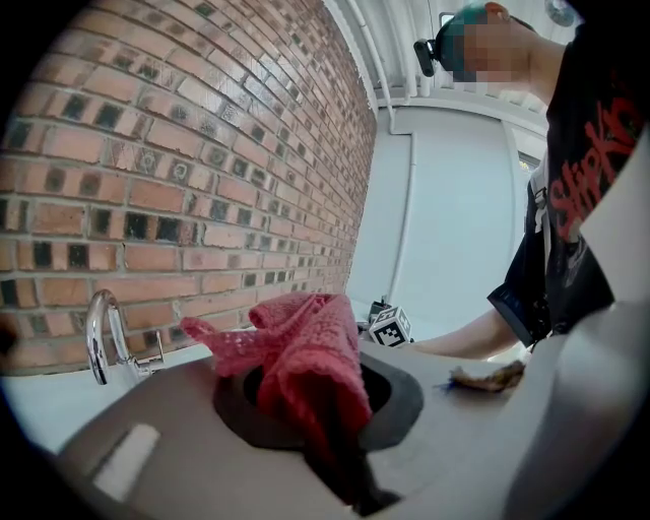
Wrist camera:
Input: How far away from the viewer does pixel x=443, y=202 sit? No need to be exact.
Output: Close to 1.01 meters.
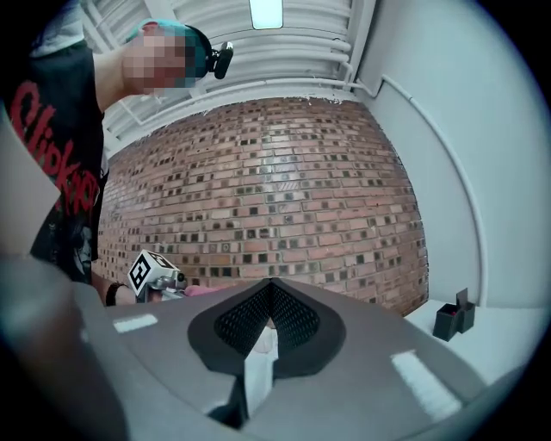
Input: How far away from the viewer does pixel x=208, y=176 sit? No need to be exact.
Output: Close to 0.74 meters.
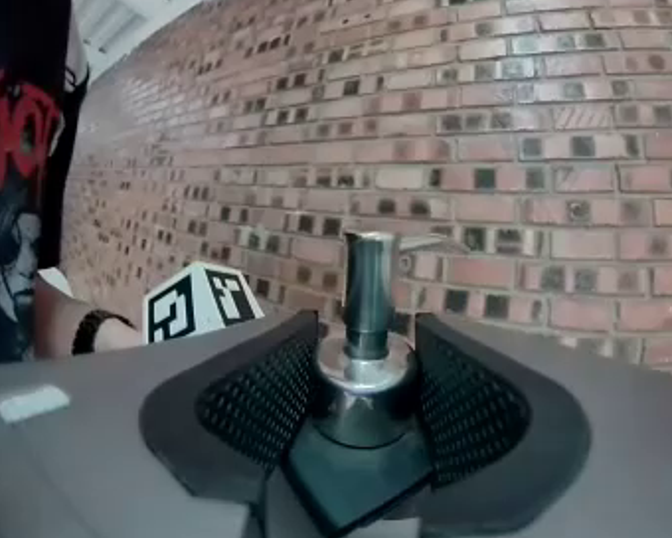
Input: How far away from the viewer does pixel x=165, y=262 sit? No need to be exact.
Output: Close to 1.11 meters.
